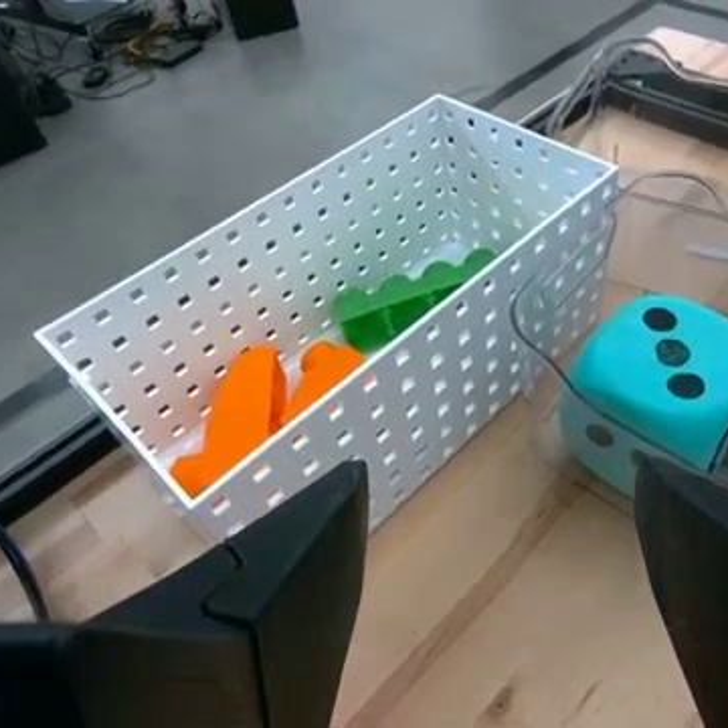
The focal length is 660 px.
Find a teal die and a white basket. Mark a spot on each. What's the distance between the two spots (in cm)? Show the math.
Teal die: at (666, 373), depth ≈ 31.6 cm
White basket: at (399, 263), depth ≈ 48.4 cm
Gap across the image ≈ 16.2 cm
Depth gap = 48.4 − 31.6 = 16.8 cm
Total distance = √(gap across the image² + depth gap²) = √(16.2² + 16.8²) = 23.3 cm
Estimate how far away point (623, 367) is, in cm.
32.1
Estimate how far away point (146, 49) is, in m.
2.704
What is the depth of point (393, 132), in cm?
41.4
